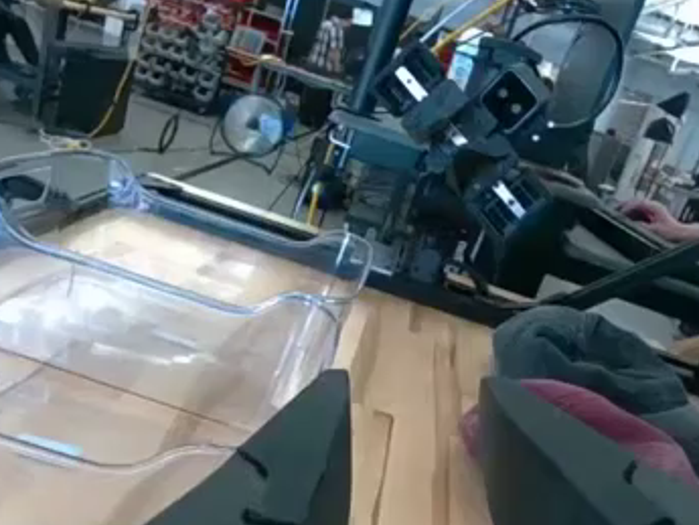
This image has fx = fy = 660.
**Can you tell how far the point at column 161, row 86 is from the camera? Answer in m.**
It's about 3.776 m away.

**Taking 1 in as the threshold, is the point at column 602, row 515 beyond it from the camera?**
Yes

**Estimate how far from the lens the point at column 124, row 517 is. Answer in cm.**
Around 26.5 cm.

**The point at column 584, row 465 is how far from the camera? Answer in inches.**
That's 2.8 in.

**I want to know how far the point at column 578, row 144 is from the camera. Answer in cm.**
Somewhere near 105.0 cm.

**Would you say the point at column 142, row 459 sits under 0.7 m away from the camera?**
Yes

